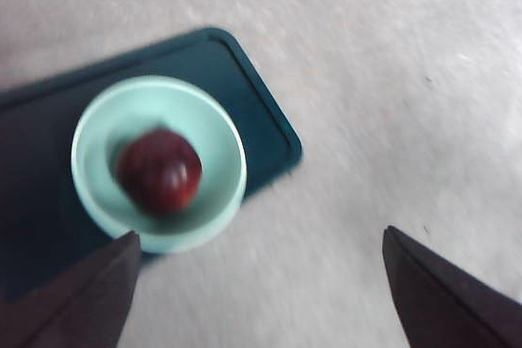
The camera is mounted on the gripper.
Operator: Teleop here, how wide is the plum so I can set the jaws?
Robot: 0.062 m.
